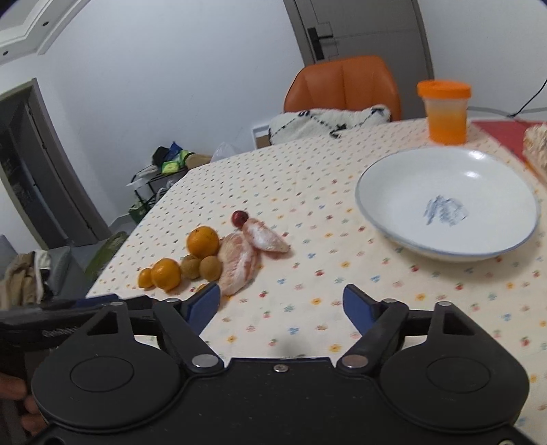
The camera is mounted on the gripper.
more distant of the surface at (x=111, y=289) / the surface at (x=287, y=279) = the surface at (x=111, y=289)
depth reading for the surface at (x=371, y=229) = 260 mm
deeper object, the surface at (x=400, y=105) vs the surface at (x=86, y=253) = the surface at (x=86, y=253)
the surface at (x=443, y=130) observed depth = 353 mm
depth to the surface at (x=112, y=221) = 2404 mm
